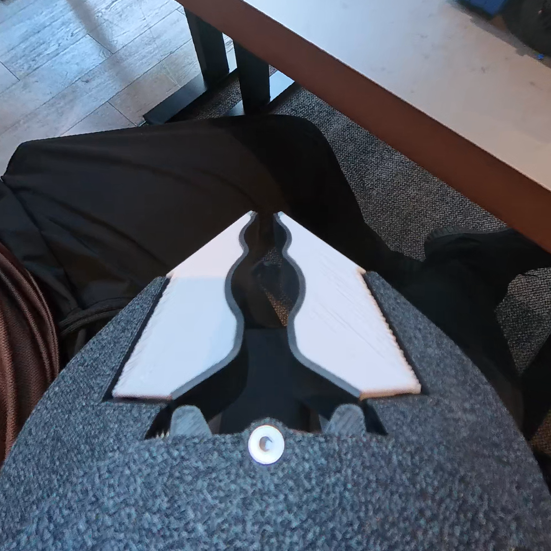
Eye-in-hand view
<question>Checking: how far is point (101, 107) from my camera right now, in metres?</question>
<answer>It's 0.976 m away.</answer>
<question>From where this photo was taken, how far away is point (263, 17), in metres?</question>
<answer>Depth: 0.168 m.</answer>
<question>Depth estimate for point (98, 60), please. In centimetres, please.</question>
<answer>Roughly 102.7 cm from the viewpoint.</answer>
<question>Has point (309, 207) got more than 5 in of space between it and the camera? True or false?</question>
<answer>true</answer>
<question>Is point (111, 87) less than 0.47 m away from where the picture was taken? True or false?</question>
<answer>false</answer>
